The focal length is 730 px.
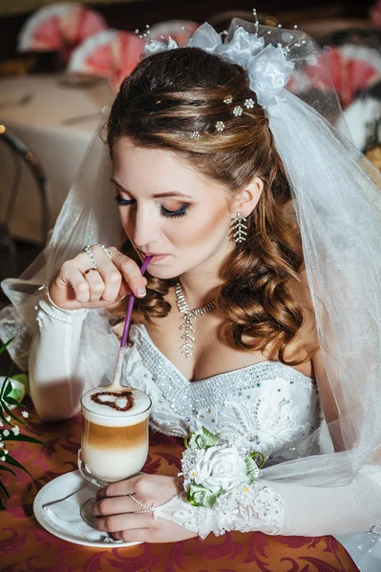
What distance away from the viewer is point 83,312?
177 centimetres

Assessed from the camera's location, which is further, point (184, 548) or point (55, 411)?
point (55, 411)

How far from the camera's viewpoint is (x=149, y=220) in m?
1.52

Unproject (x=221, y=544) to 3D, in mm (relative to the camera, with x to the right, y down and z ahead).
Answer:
(56, 474, 1332)

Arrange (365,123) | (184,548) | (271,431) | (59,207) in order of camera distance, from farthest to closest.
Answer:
(59,207), (365,123), (271,431), (184,548)

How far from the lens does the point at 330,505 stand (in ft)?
4.64

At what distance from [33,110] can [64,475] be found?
318 centimetres

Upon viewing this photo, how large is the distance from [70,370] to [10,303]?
18.2 inches

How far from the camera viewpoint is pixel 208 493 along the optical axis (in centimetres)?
130

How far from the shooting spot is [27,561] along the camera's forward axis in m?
1.28

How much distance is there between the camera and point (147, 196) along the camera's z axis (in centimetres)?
151

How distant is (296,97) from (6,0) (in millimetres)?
5579

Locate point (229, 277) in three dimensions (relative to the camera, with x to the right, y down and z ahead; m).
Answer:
(0.10, -0.02, 1.79)

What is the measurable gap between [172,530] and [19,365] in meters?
0.79

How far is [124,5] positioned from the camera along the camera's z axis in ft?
22.9

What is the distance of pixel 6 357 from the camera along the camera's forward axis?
2.02 meters

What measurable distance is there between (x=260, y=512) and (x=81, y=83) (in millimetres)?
3867

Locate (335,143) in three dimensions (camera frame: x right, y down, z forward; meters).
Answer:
(0.33, -0.33, 1.66)

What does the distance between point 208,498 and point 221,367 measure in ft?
1.72

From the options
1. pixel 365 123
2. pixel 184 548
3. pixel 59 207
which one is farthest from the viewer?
pixel 59 207

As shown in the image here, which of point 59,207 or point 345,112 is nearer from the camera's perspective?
point 345,112

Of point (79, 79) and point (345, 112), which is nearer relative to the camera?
point (345, 112)

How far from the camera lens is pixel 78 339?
5.95 feet
